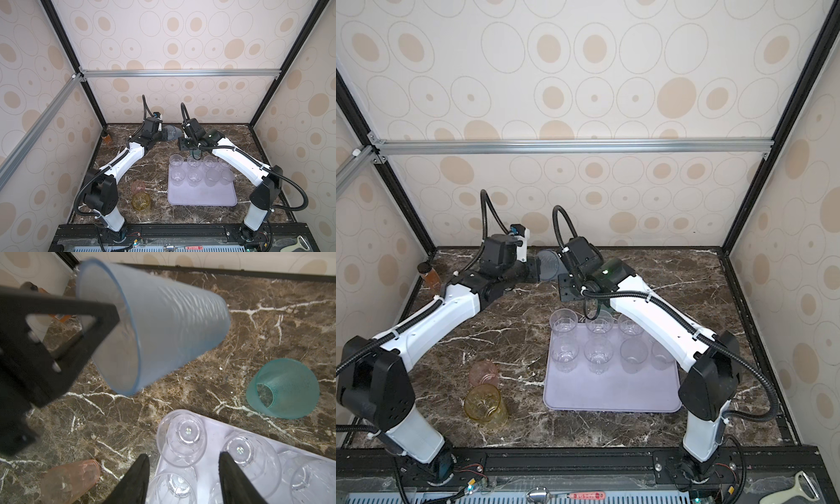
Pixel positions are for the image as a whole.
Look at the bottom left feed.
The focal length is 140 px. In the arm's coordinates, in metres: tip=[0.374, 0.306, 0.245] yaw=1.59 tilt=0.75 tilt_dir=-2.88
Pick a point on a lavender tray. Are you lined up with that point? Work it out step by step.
Lavender tray: at (213, 428)
Where the gripper would land, going straight down: (204, 433)
Error right in the picture ≈ 0.017 m
Error up in the picture ≈ 0.006 m
Picture right, in the arm's axes = (cos(yaw), sin(yaw)) = (cos(1.59), sin(1.59)) = (-0.019, 1.000)
Picture up, in the arm's axes = (-sin(yaw), cos(yaw)) = (-1.000, -0.019)
Move = error right × picture right + error up × picture up = 0.017 × (-0.019, 1.000) + 0.006 × (-1.000, -0.019) = (-0.006, 0.017) m
Target = tip + move = (0.374, 0.306) + (-0.006, 0.017) = (0.368, 0.323) m
Length of the move = √((-0.006)² + 0.017²) = 0.018 m
Lined up (within 0.02 m)? 0.018 < 0.02, so yes
